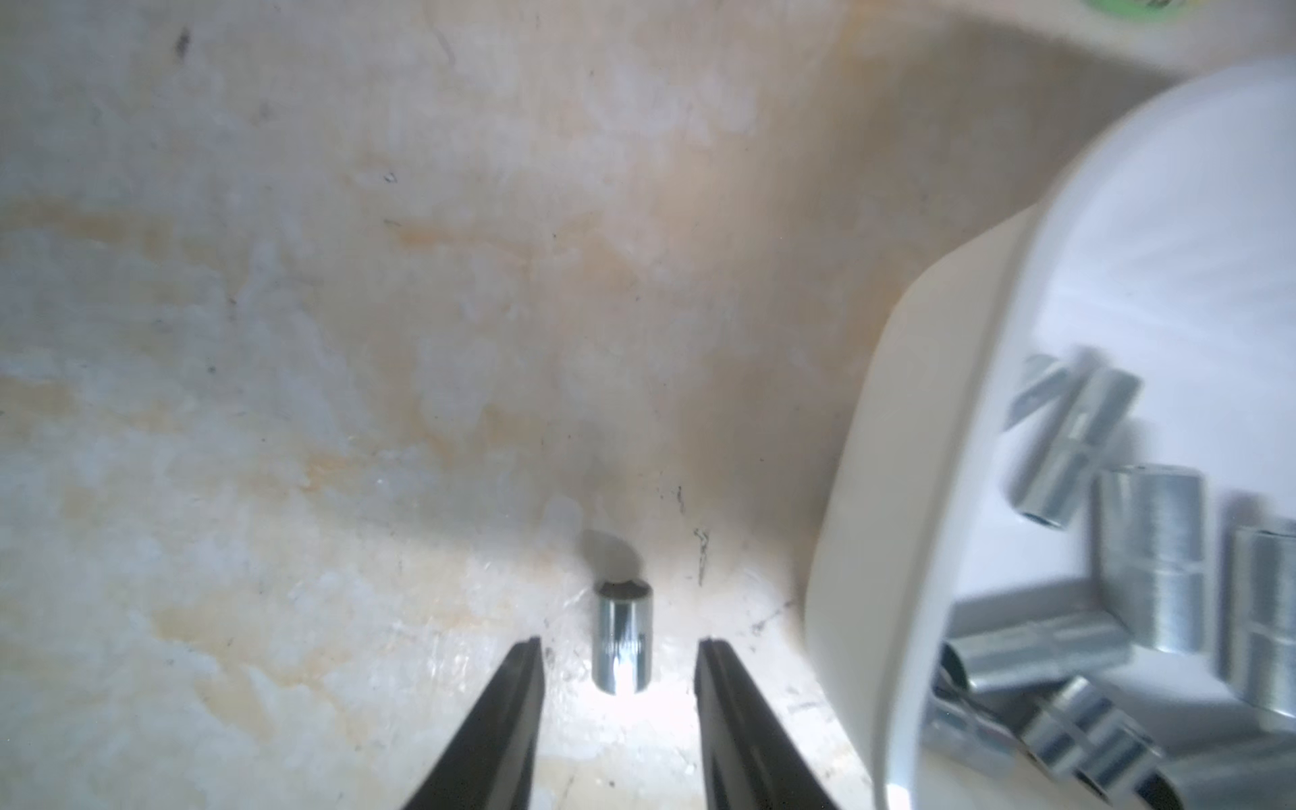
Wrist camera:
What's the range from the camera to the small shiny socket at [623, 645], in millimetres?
It's about 126 millimetres away.
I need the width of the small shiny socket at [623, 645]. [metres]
roughly 0.016 metres
